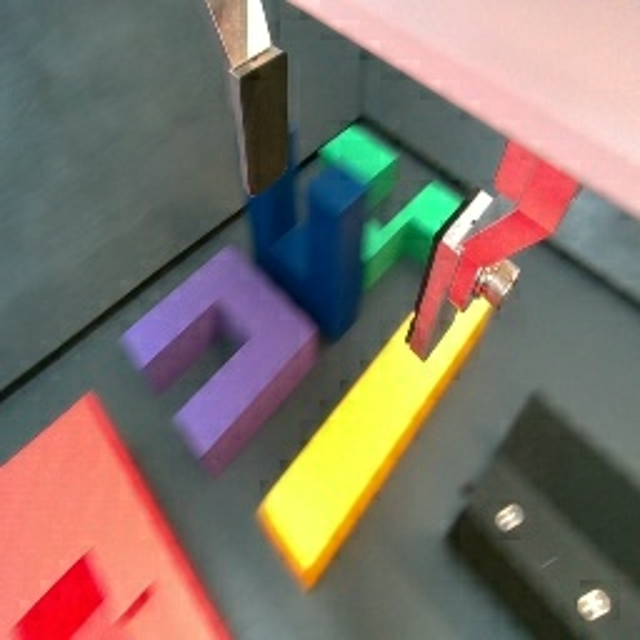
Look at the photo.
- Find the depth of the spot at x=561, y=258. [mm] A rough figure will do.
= 352
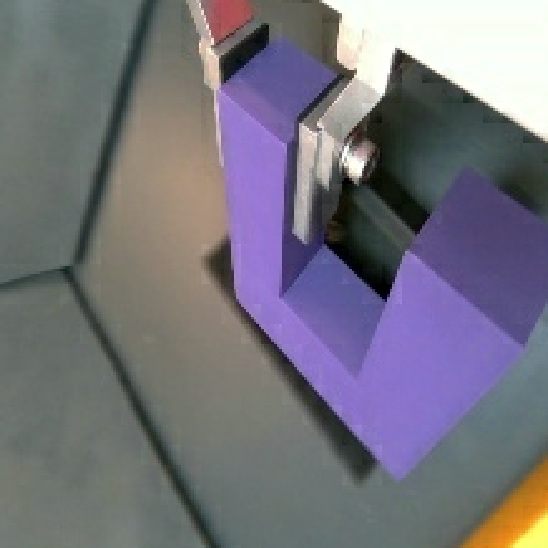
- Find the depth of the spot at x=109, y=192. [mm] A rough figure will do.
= 327
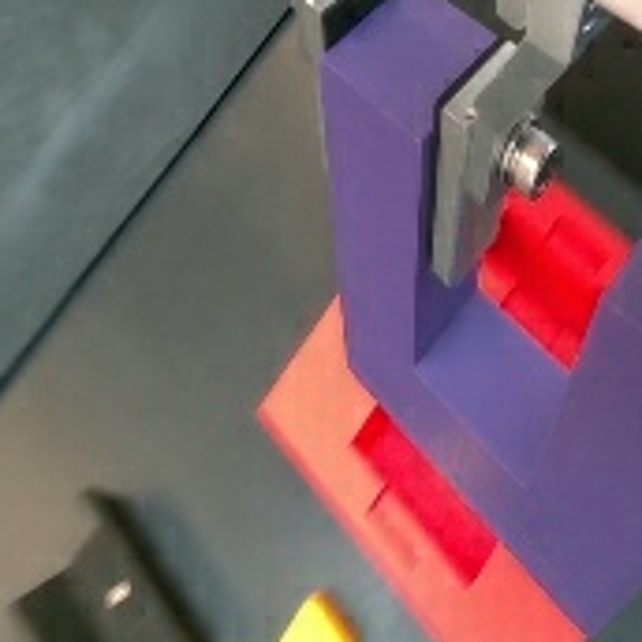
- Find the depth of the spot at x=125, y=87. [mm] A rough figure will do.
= 534
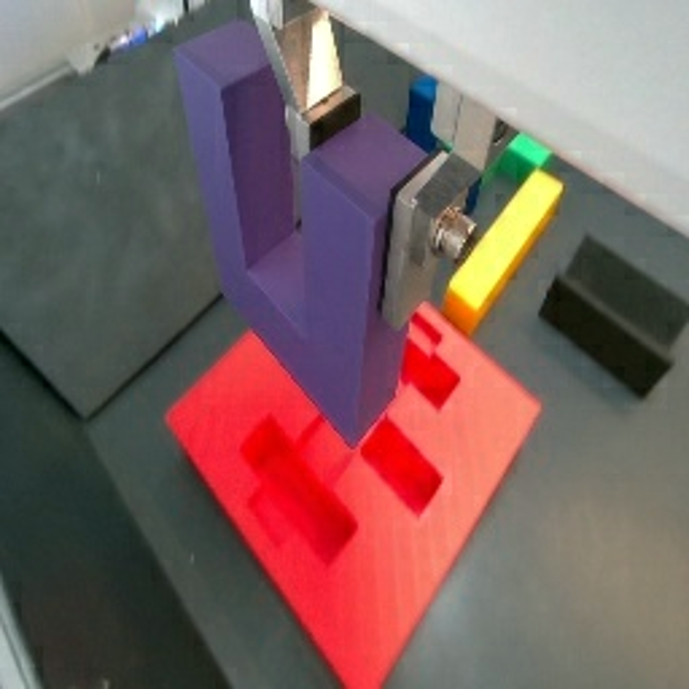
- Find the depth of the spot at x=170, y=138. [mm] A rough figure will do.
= 442
